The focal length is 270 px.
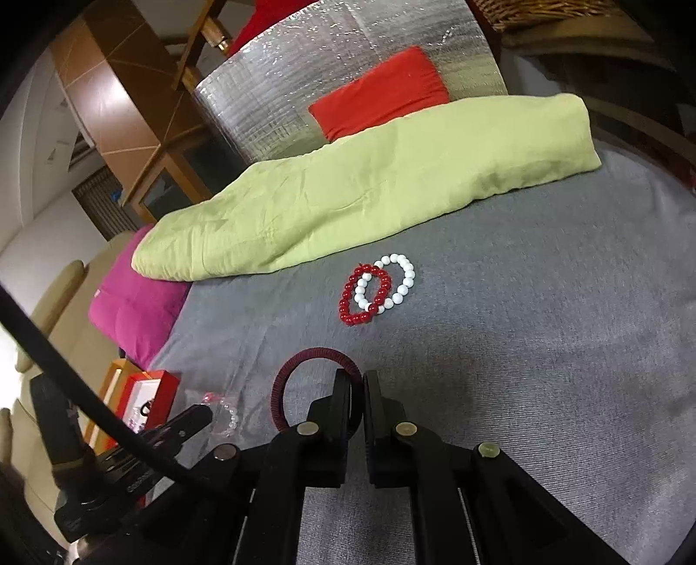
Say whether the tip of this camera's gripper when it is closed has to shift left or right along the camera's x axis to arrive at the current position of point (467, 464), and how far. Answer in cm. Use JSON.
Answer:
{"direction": "right", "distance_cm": 3.4}

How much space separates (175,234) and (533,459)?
1.967 feet

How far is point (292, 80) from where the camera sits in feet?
2.044

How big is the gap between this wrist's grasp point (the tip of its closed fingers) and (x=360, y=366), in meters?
0.082

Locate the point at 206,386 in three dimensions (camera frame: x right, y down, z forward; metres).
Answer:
(-0.191, 0.106, 0.302)

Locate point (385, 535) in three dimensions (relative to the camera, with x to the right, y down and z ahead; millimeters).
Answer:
(19, 134, 112)

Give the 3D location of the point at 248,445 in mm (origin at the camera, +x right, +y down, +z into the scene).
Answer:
(-95, 128, 208)

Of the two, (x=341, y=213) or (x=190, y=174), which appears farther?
(x=190, y=174)

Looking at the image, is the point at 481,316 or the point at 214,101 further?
the point at 214,101

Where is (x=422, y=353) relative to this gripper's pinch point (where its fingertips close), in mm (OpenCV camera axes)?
(50, -2, 61)

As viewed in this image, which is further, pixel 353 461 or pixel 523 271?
pixel 523 271

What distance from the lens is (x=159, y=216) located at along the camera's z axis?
34.71 inches

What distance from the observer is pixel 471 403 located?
147mm

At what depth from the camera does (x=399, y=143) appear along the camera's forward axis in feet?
1.058

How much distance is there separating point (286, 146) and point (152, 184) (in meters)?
0.563

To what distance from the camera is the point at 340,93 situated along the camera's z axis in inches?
24.30

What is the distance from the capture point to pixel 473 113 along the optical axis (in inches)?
9.89

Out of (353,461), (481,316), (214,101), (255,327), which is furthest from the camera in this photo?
(214,101)

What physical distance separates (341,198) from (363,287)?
147 millimetres

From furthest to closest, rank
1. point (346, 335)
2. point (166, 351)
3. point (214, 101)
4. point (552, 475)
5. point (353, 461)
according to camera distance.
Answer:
point (214, 101)
point (166, 351)
point (346, 335)
point (353, 461)
point (552, 475)

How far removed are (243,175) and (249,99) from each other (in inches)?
14.76

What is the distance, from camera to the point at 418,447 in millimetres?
70

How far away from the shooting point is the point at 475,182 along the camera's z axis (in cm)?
25.4

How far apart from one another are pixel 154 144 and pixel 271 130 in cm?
44.9

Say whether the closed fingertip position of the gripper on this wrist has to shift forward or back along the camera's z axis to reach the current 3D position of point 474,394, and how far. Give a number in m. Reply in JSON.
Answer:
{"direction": "forward", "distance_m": 0.021}

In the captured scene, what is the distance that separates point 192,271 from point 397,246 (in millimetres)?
382

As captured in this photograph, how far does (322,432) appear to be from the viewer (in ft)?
0.261
